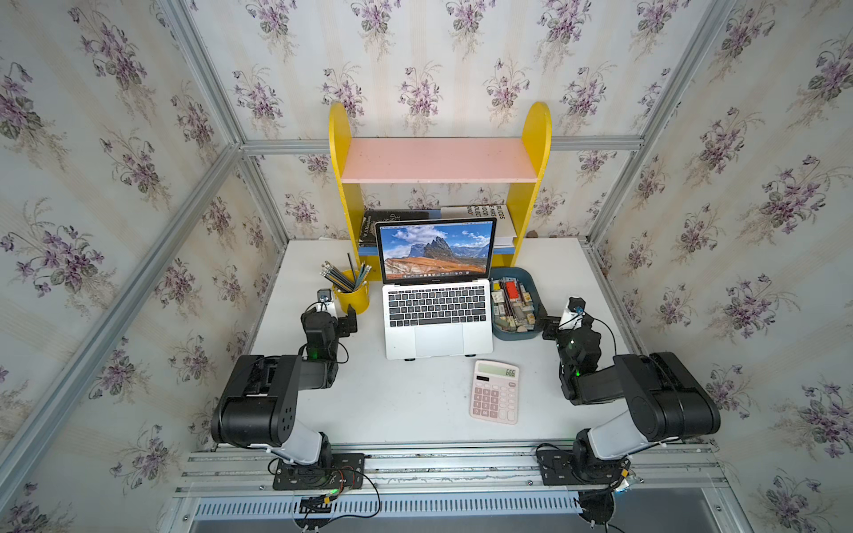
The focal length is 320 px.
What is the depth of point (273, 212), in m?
1.13
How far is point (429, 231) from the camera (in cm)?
80.5
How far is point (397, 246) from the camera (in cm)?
82.6
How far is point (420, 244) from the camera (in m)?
0.83
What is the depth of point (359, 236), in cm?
100.9
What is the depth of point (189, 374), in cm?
78.1
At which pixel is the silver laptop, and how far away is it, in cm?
(437, 274), 90.6 cm
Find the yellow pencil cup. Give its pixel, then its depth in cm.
(359, 298), 96.2 cm
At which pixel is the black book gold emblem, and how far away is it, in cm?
(371, 216), 106.8 cm
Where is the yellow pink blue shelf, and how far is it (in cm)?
(360, 159), 85.6 cm
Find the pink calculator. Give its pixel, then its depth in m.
(497, 379), 0.865 m
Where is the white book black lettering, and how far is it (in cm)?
(505, 235), 99.5 cm
